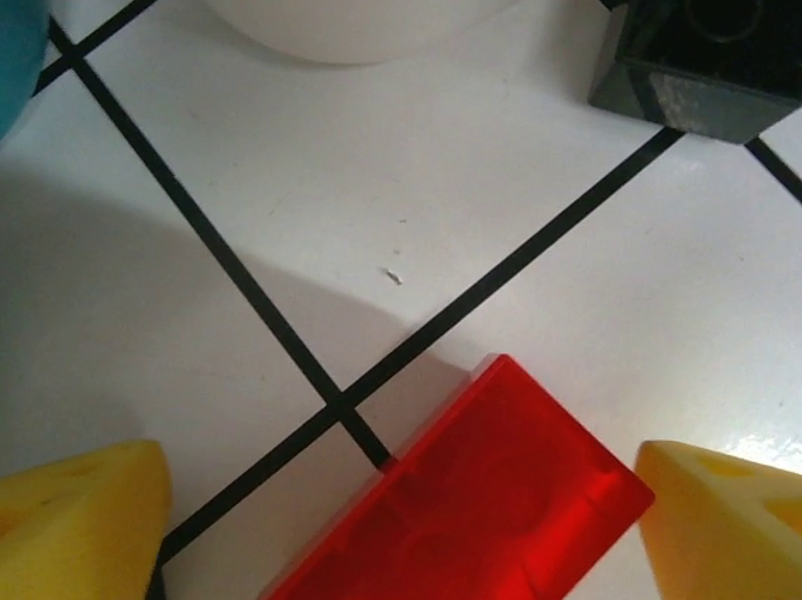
### Reading the picture as a north-up map, is the red lego at (478, 480) further north than the loose black lego at (711, 23)?
no

### To carry something from the loose black lego at (711, 23) over to the red lego at (478, 480), which direction in the camera image does the arm travel, left or right?
left

### If this image were a map with north pointing down, which of the loose black lego at (711, 23) or the red lego at (478, 480) would lie further north?
the red lego

### Claim one: the red lego at (478, 480) sits left of the loose black lego at (711, 23). Claim two: the red lego at (478, 480) sits right of the loose black lego at (711, 23). Which claim is true, the second claim or the first claim?
the first claim

